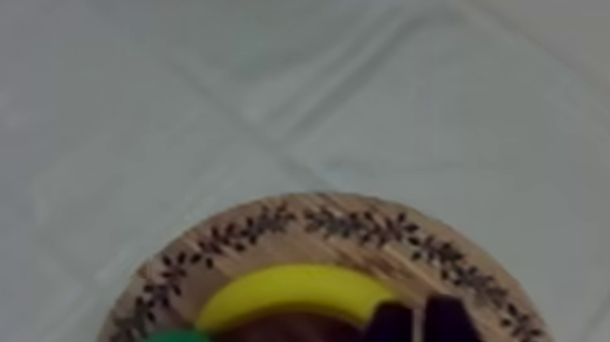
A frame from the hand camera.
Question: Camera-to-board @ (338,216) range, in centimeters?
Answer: 49.8 cm

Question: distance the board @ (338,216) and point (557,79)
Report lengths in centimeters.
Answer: 20.8 cm

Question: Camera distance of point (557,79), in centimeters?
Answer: 55.5 cm

